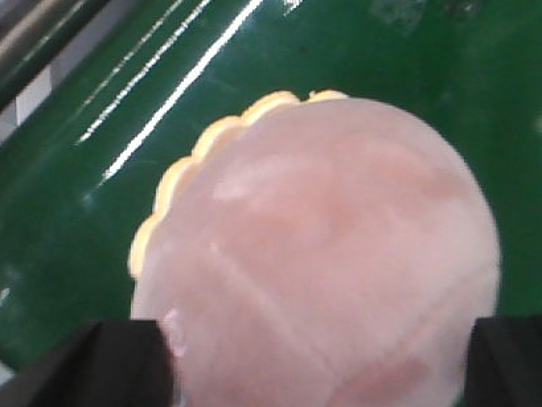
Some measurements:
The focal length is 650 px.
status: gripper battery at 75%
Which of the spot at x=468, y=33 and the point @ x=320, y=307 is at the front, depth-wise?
The point @ x=320, y=307
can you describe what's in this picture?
a soft-looking, rounded pink item with a scalloped cream edge takes up most of the view, over a shiny dark green surface. two dark gripper fingers show at the bottom, and there's a metallic bar in the top left corner.
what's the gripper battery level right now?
the gripper battery is at 75%.
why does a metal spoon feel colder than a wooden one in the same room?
metal conducts heat away from your hand faster than wood does.
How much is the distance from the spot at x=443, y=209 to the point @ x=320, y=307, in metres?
About 0.031 metres
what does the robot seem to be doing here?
grasping a soft item
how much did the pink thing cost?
can't tell from the photo
